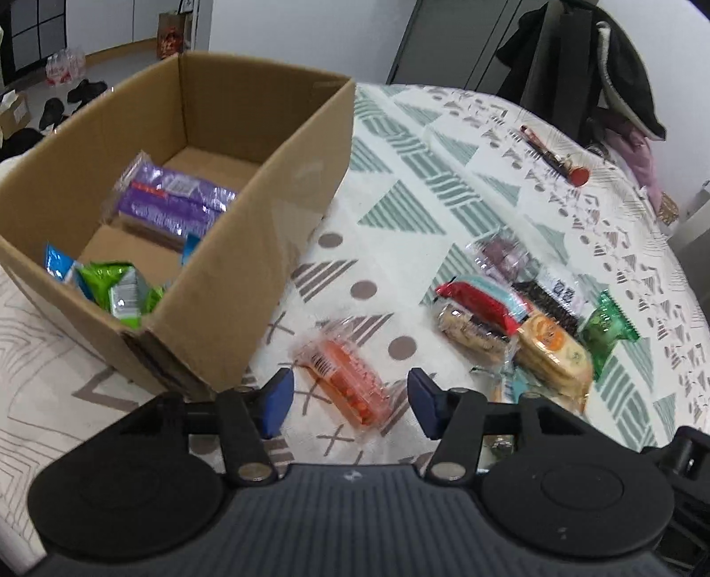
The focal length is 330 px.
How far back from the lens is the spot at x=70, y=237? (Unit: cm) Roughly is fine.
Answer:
15 cm
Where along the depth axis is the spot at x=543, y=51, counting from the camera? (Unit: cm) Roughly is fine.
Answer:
49 cm
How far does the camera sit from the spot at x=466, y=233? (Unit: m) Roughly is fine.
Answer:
0.27 m
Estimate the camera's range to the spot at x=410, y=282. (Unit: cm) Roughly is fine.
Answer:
22 cm
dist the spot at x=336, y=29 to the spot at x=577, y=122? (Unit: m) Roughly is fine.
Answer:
1.07 m
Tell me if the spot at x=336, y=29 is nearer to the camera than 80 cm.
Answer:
no
